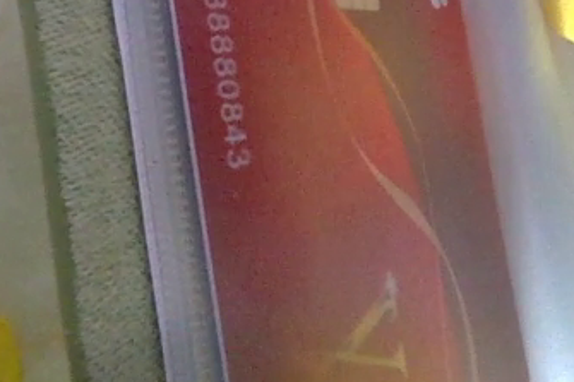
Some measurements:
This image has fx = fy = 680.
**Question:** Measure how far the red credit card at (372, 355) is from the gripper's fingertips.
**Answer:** 18 mm

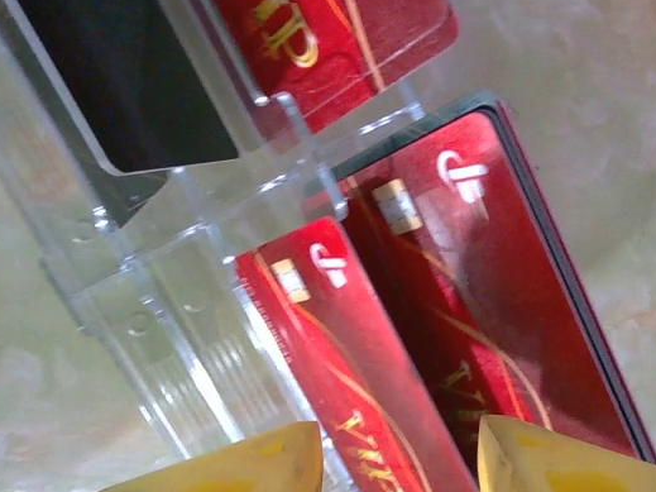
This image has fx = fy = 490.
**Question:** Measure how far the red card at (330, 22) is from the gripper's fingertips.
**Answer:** 81 mm

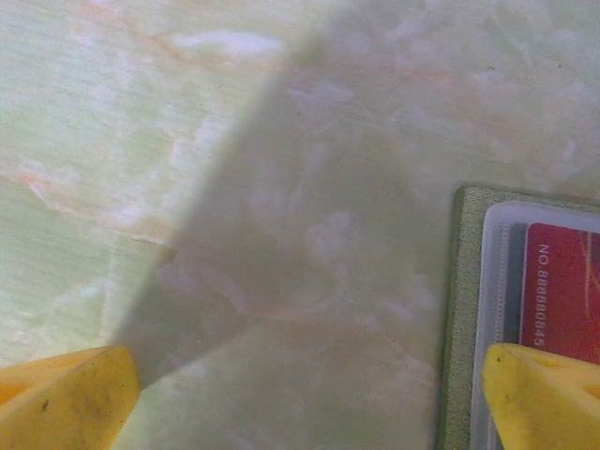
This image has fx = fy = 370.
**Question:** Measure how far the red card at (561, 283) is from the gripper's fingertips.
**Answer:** 79 mm

